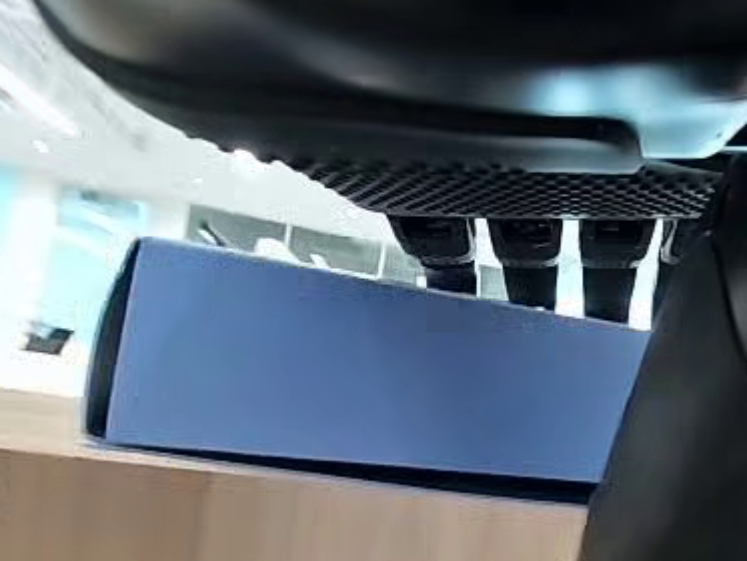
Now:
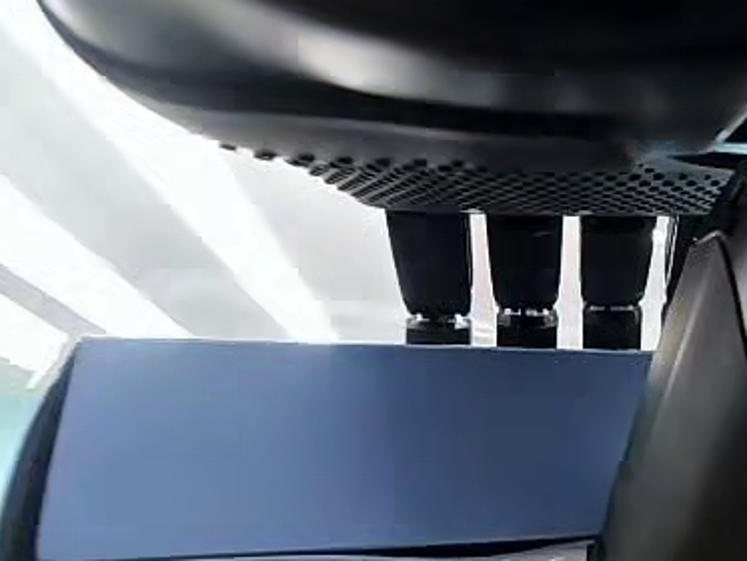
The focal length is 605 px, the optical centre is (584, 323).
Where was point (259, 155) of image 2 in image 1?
on the gripper
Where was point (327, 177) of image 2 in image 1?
on the gripper
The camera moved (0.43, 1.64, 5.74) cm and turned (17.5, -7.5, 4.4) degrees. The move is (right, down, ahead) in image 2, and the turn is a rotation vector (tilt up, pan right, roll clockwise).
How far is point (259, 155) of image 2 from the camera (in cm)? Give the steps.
Same point in image 1: it moves with the camera, so can't triangulate
Depth: about 6.5 cm
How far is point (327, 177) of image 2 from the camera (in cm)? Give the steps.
Same point in image 1: it moves with the camera, so can't triangulate
Depth: about 8.2 cm
